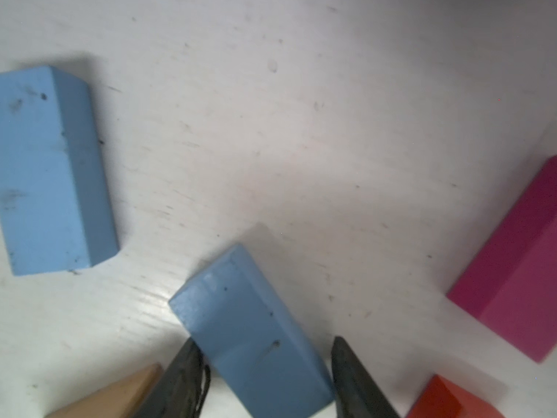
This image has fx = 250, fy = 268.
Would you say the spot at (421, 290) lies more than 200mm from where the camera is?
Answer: no
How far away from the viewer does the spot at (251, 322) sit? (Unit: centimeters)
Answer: approximately 8.3cm
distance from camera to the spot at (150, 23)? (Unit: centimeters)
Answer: approximately 8.2cm
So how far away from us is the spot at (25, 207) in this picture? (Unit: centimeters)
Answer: approximately 7.6cm
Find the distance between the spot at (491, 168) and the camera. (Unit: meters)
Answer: approximately 0.092m
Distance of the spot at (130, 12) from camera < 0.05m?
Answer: no
